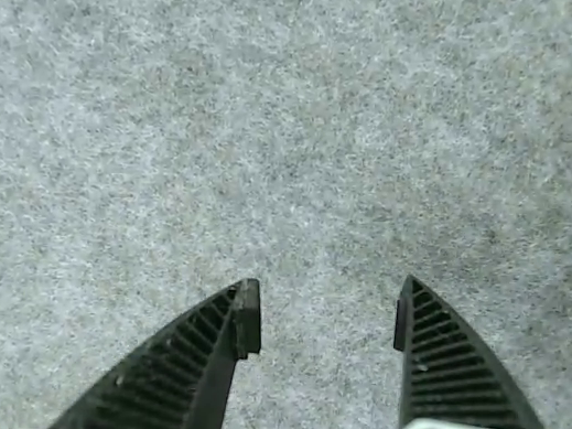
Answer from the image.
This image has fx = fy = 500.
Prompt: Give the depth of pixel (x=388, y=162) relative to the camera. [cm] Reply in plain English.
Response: Depth: 17.1 centimetres.

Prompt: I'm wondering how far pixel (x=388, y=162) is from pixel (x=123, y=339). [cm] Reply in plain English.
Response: 12.0 centimetres or so.

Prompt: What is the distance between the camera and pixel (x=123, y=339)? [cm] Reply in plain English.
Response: Its depth is about 19.5 centimetres.

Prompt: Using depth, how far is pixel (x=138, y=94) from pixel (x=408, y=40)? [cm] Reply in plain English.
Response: Roughly 9.5 centimetres.

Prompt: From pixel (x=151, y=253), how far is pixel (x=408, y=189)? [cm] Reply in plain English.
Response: Around 9.6 centimetres.

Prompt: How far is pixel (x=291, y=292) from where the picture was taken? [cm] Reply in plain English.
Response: About 18.3 centimetres from the camera.

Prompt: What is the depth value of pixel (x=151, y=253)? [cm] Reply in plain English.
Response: It's about 18.8 centimetres away.

